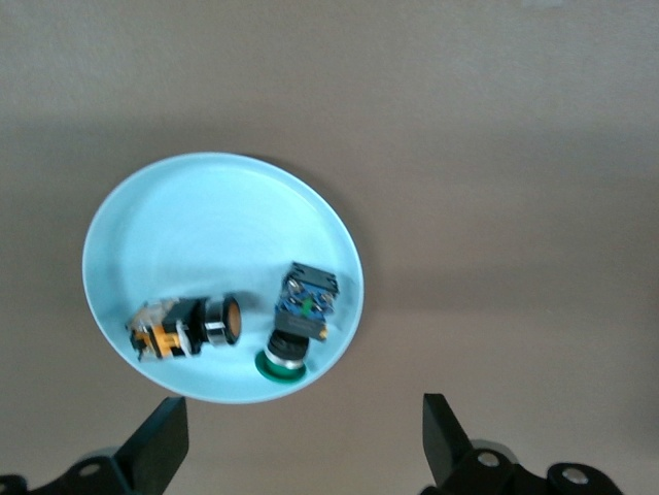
After a 90-degree clockwise rotation of the image, is the orange switch at <186, 328> positioned above or below the green-capped switch at <297, 322>?

above

If the green-capped switch at <297, 322> shifted slightly right in the frame, would the horizontal distance between the green-capped switch at <297, 322> and the orange switch at <186, 328> shrink?

no

